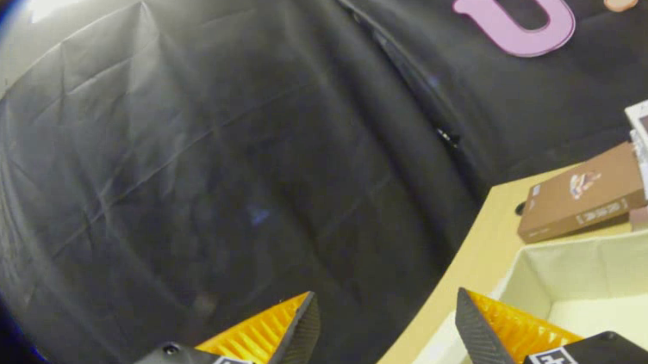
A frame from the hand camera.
The distance between the lens and the surface at (x=429, y=237) is 31.7 inches.
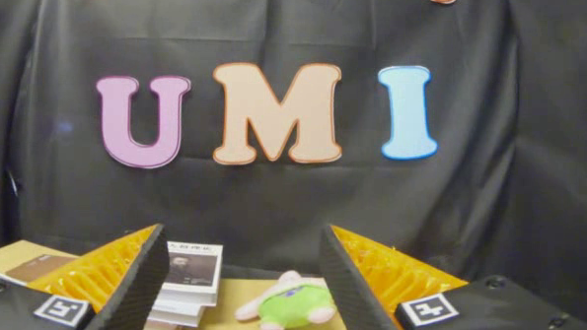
The distance between the lens and the surface at (x=512, y=1) is 34.6 inches.
